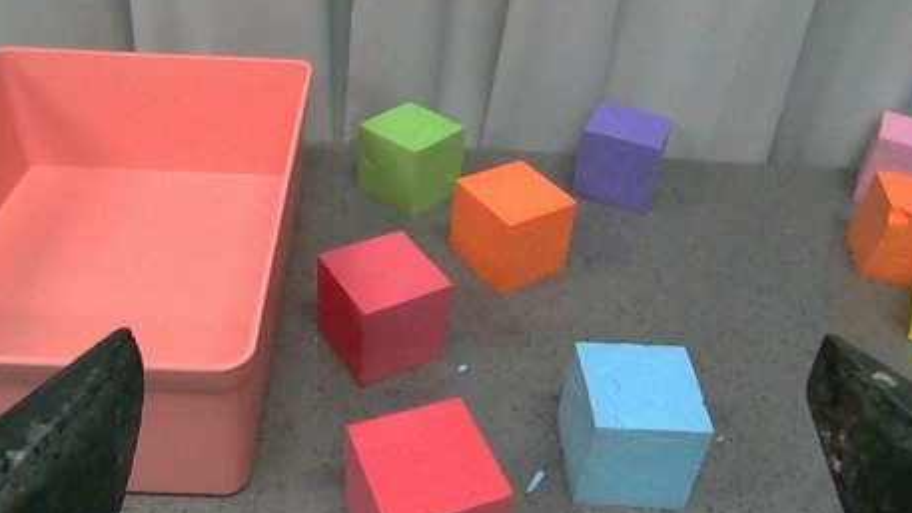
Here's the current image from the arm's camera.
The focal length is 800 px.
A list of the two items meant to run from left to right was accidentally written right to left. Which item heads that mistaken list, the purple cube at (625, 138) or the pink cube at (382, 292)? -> the purple cube
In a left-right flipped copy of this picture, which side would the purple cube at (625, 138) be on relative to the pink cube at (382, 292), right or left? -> left
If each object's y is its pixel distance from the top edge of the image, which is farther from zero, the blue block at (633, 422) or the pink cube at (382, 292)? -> the blue block
